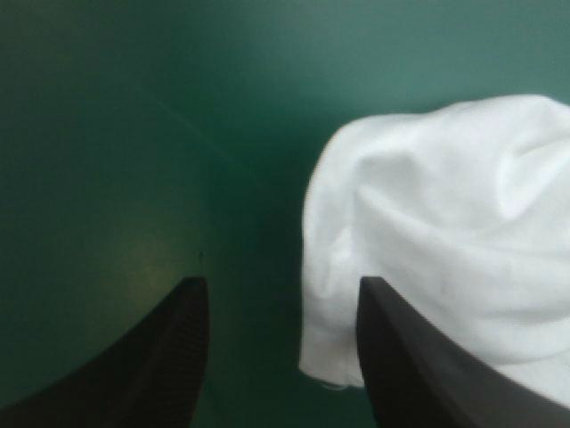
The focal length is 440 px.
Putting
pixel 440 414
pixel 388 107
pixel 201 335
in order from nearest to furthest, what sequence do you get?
pixel 440 414, pixel 201 335, pixel 388 107

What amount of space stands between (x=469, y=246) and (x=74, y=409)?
0.118m

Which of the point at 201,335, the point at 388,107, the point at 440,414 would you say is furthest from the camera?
the point at 388,107

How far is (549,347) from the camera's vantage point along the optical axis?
0.482ft

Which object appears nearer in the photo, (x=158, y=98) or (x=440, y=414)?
(x=440, y=414)

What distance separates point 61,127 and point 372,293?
12.4 cm

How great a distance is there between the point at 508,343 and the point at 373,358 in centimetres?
7.0

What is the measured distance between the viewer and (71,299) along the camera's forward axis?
168 millimetres

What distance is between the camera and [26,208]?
0.164 metres

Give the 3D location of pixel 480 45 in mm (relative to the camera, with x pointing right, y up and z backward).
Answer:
(64, 47, -144)

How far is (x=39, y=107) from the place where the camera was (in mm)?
159

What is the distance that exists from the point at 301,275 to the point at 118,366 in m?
0.078

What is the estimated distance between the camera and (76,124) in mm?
159

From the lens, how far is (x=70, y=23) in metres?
0.154

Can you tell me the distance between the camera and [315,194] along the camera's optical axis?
0.454 ft

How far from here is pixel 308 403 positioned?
16.8 cm

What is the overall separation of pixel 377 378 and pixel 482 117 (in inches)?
3.37

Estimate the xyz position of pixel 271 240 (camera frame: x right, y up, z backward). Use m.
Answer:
(-0.004, -0.018, -0.160)

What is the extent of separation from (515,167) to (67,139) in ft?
0.495

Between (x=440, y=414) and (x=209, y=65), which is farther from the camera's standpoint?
(x=209, y=65)

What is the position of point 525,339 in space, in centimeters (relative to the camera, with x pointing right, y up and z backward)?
(8.0, -4.8, -14.6)

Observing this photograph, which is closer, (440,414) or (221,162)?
(440,414)

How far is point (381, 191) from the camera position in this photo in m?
0.141
